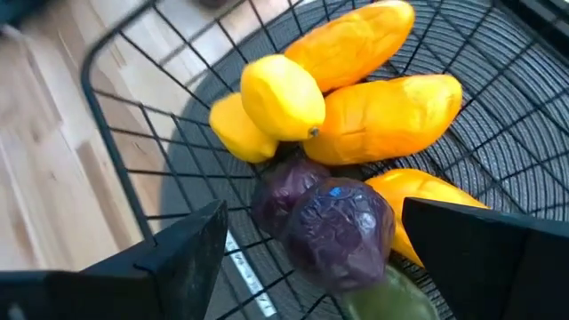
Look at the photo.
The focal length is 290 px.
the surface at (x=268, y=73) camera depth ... 0.18 m
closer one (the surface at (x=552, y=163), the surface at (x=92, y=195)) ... the surface at (x=552, y=163)
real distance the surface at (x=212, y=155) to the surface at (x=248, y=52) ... 0.11 m
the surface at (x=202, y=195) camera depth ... 0.27 m
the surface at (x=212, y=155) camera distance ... 0.28 m
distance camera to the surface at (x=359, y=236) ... 0.14 m
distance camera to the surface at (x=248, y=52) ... 0.29 m
